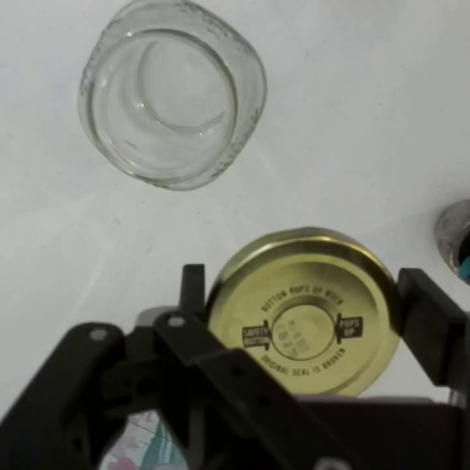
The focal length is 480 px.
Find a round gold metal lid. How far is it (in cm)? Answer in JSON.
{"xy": [301, 301], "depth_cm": 15.0}
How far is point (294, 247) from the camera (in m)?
0.146
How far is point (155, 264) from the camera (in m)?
0.405
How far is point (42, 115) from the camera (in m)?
0.360
